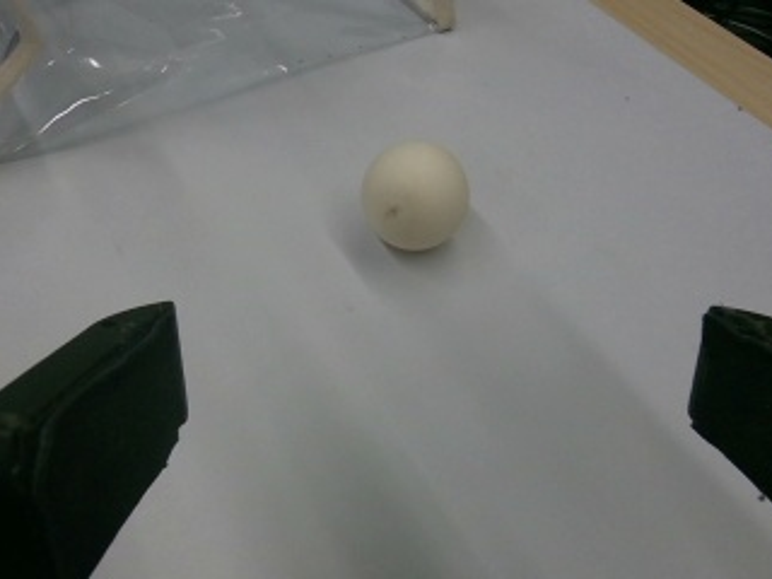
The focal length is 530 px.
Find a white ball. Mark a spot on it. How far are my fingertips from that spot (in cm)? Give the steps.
Where the fingertips would meet: at (433, 319), depth ≈ 11.2 cm
White ball: at (416, 184), depth ≈ 17.6 cm
Forward = object depth − fingertip depth = 17.6 − 11.2 = 6.4 cm
Right of the fingertips ≈ -0.1 cm
Down from the fingertips ≈ -4.1 cm
Distance = √(forward² + right² + down²) = √(6.4² + (-0.1)² + (-4.1)²) = 7.6 cm
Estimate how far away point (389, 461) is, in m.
0.160
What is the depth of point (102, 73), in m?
0.251
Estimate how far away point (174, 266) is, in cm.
19.4
